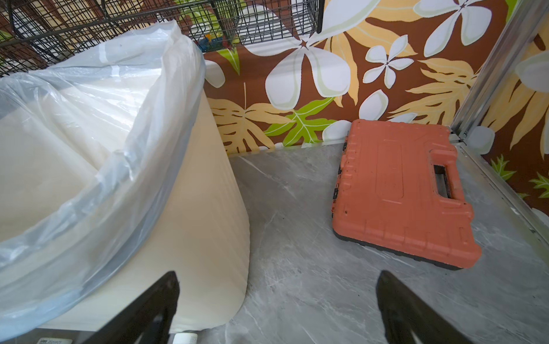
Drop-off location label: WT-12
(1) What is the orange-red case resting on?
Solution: It is resting on the grey marbled surface.
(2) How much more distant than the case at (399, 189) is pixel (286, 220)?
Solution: 62 mm
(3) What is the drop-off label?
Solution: WT-12
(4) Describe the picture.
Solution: A lined cream bin and an orange-red plastic case sit on a grey marbled surface in front of a brown floral-patterned backdrop, with a black wire rack above and dark gripper fingers at the bottom edge.
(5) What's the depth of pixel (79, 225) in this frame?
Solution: 80 mm
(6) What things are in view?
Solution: A cream bin with a clear plastic liner, an orange-red case, a black wire rack, a floral-patterned backdrop and dark gripper fingers are in view.
